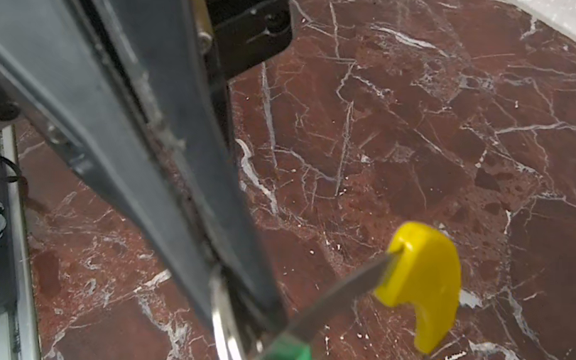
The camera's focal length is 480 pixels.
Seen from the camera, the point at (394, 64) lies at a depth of 63 centimeters.
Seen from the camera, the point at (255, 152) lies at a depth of 55 centimeters.
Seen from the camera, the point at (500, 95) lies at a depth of 57 centimeters.
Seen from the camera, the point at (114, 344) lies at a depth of 42 centimeters.
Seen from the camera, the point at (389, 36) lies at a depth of 67 centimeters.
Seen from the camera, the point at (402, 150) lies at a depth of 53 centimeters.
